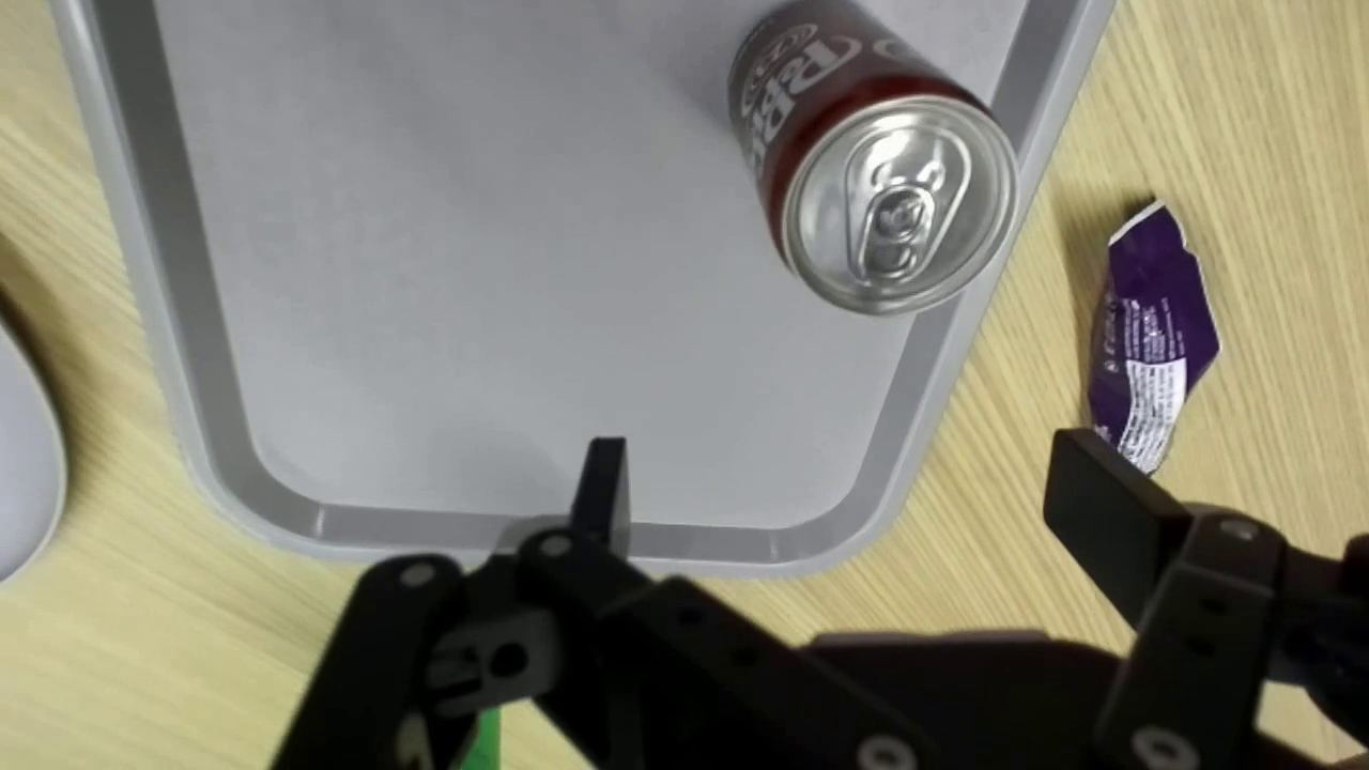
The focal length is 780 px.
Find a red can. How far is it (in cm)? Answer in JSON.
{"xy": [877, 148], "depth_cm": 16.7}
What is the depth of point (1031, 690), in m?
0.089
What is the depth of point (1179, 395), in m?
0.321
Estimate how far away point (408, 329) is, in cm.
30.6
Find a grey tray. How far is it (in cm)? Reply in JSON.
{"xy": [458, 276], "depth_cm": 29.4}
